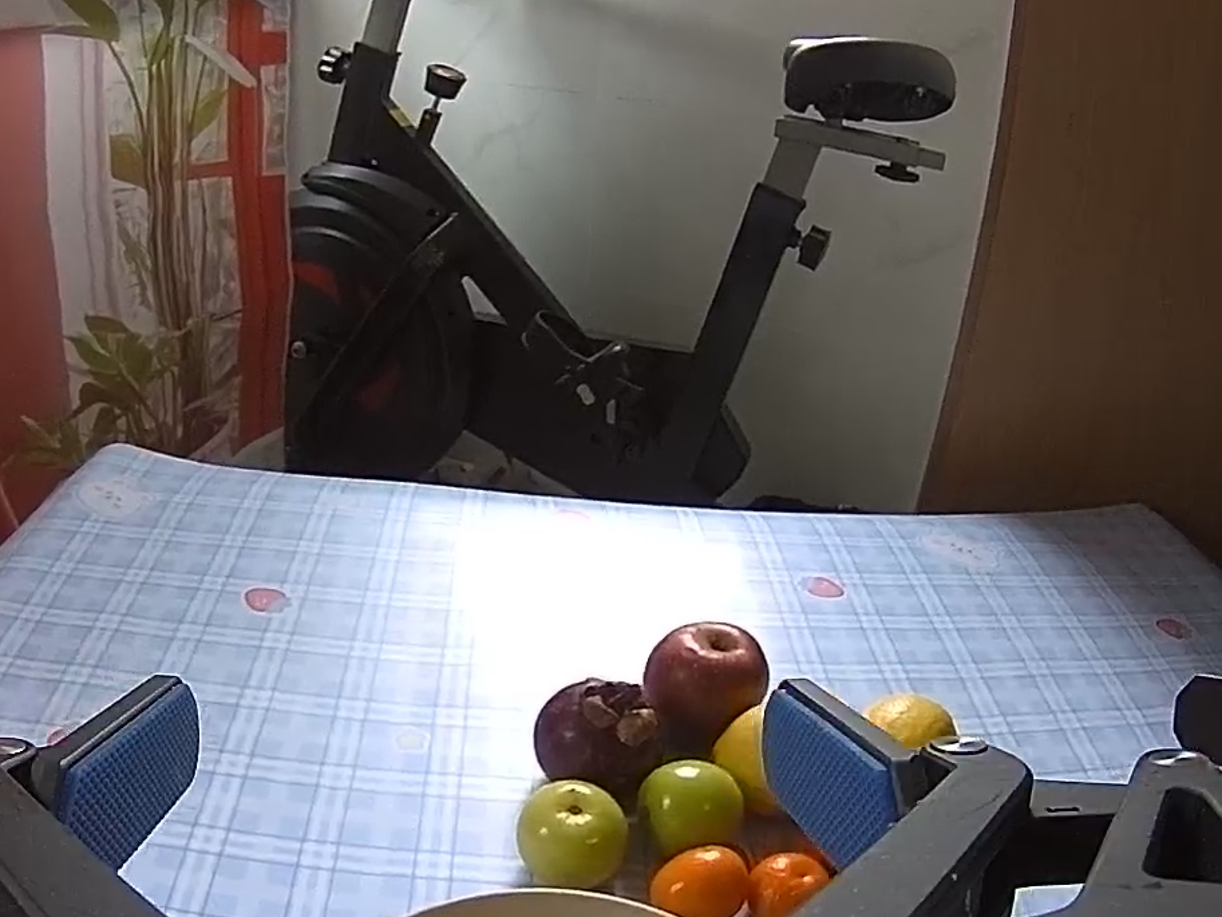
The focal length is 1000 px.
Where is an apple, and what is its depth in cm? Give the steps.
Position in the image: (574, 831)
Endpoints: (517, 833), (627, 833)
Size in pixels = 627 − 517 = 110 px
True size ≈ 4.5 cm
Depth = focal length × true size / size in pixels = 1000 × 4.5 / 110 = 40.9 cm
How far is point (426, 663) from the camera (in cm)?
53.9
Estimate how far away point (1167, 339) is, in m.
0.676
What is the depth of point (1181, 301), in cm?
66.0
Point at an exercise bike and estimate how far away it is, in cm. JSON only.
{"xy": [403, 366], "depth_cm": 142.9}
